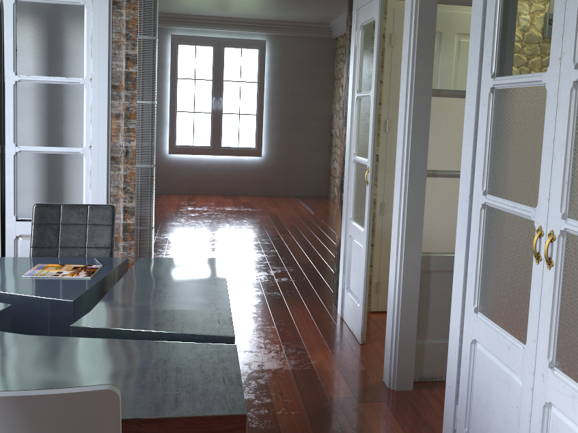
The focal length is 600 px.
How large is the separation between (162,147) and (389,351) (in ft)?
25.2

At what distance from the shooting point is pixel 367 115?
3850 mm

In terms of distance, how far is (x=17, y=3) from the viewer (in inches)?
153

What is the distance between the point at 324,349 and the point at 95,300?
1.59 m

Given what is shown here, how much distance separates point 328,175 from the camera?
10.7m

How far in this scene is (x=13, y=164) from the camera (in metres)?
3.73

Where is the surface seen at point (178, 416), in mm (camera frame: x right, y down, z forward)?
(-286, 518, 1618)

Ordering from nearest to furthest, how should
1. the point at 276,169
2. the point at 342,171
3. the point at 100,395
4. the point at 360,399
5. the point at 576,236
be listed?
the point at 100,395, the point at 576,236, the point at 360,399, the point at 342,171, the point at 276,169

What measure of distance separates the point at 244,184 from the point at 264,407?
301 inches

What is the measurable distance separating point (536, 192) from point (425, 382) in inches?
71.0

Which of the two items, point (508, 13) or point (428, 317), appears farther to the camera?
point (428, 317)

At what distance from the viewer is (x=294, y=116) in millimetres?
10472

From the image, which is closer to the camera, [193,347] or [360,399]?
[193,347]

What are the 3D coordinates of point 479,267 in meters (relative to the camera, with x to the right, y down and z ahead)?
(0.72, 0.19, 2.30)

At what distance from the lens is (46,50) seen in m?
3.97

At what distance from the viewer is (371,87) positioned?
3.78m

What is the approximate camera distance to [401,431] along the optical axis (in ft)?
9.48

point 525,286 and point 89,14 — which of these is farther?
point 89,14

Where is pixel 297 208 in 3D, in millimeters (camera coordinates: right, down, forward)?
(132, -124, 9326)

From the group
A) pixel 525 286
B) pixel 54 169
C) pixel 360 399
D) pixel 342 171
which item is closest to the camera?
pixel 525 286

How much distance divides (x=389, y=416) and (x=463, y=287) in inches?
37.6

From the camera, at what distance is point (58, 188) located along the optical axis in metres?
4.13

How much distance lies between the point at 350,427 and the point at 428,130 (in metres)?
1.50
